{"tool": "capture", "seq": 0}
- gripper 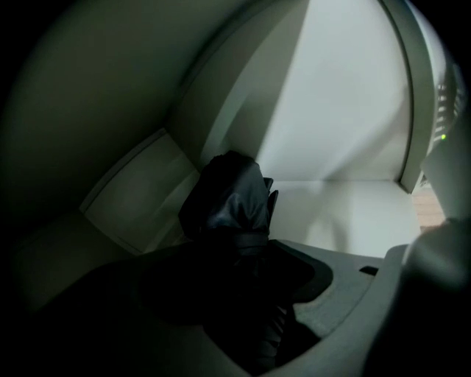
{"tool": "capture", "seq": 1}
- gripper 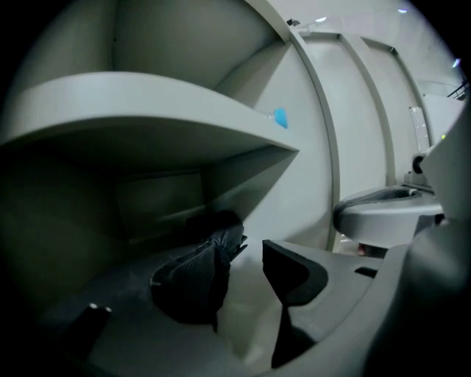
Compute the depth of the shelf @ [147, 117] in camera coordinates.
Somewhere near 0.031 m.
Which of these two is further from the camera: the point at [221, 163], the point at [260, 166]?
Looks like the point at [221, 163].
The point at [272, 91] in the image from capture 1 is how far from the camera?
It's 0.164 m away.
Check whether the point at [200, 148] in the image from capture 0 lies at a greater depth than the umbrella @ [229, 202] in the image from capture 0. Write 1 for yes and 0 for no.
1
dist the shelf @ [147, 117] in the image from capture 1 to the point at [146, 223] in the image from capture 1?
Around 0.384 m, point to point.
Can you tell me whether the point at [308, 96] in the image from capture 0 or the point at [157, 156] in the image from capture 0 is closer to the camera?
That would be the point at [308, 96] in the image from capture 0.
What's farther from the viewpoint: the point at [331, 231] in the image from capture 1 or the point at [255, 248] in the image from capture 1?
The point at [255, 248] in the image from capture 1, by depth.
